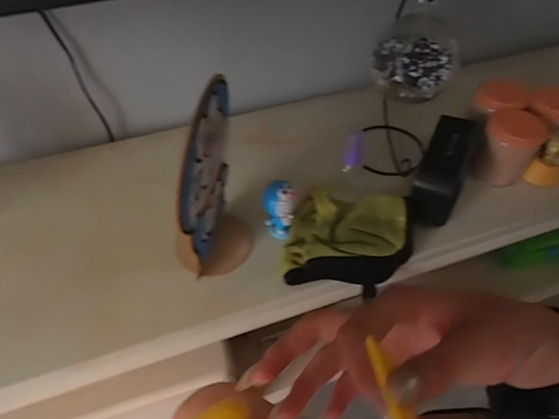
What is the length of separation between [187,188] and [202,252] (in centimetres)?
10.5

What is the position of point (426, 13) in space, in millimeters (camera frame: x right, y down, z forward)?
(156, -208, 407)

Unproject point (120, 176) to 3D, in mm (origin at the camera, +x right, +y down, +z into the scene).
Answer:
(-208, -43, 502)

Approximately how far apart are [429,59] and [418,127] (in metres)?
0.113

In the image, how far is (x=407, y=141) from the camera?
21.72 inches

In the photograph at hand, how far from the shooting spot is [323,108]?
57.8cm

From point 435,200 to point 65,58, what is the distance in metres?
0.483

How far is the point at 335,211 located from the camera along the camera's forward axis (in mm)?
430

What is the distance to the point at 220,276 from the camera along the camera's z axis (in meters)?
0.422

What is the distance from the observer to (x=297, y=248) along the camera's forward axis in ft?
1.368

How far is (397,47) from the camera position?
17.45 inches

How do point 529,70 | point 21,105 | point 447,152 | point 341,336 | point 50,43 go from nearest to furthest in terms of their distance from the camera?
point 341,336
point 447,152
point 50,43
point 21,105
point 529,70

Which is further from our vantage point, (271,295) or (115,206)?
(115,206)

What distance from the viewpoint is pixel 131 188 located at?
0.488 meters

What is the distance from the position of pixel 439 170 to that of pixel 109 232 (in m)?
0.384

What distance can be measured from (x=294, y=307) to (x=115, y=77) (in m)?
0.405

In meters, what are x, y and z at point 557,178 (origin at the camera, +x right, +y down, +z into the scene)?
(0.365, -0.041, 0.503)

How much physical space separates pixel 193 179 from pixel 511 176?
41.1 cm

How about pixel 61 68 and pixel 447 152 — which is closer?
pixel 447 152

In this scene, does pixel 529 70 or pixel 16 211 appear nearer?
pixel 16 211

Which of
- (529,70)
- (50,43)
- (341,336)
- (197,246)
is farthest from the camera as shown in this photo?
(529,70)

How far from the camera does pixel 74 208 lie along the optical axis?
479mm

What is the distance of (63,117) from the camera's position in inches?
21.33
